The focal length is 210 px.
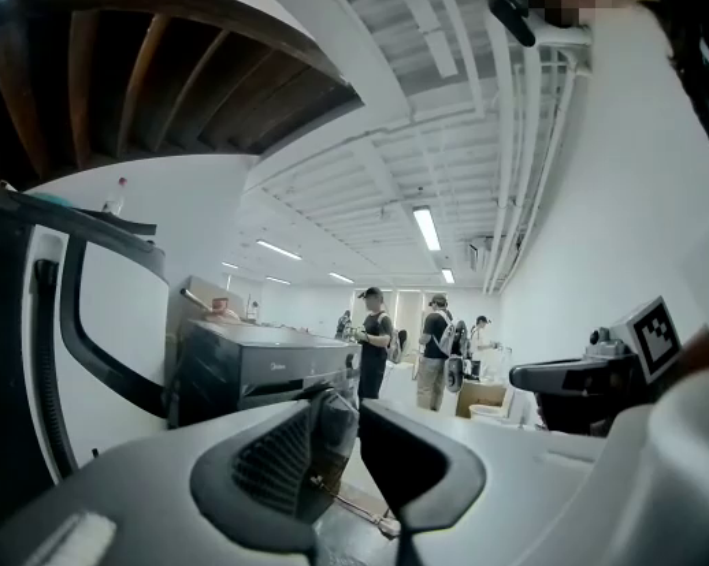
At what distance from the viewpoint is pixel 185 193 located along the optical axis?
4.455 ft

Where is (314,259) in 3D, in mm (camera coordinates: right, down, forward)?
(-942, -570, 4774)

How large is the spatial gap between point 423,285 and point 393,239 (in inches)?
73.74

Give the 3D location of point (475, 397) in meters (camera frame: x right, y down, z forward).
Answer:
(1.642, 1.486, 2.308)

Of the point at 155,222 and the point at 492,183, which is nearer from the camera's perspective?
the point at 155,222

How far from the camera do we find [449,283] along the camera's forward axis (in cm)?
507.5

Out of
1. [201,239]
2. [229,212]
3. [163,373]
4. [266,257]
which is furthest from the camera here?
[266,257]

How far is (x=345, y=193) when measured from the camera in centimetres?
278.8

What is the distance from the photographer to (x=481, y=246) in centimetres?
333.2

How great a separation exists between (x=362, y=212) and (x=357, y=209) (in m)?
0.093

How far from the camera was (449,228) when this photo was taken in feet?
10.749

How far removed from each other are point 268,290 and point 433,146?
505.0 centimetres

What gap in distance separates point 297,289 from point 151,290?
508.2 cm

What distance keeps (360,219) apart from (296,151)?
184.1cm

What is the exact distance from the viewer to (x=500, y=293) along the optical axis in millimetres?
4439

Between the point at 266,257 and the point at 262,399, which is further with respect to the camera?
the point at 266,257

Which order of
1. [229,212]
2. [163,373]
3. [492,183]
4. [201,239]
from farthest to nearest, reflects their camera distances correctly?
[492,183] → [229,212] → [201,239] → [163,373]

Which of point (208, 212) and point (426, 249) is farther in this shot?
point (426, 249)

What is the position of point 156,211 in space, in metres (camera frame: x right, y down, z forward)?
(-1.492, -0.593, 1.162)

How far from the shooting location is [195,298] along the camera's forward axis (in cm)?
96.1

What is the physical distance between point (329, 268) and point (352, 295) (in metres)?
0.887

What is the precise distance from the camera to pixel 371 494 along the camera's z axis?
32.56 inches

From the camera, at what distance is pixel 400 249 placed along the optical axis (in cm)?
438.9
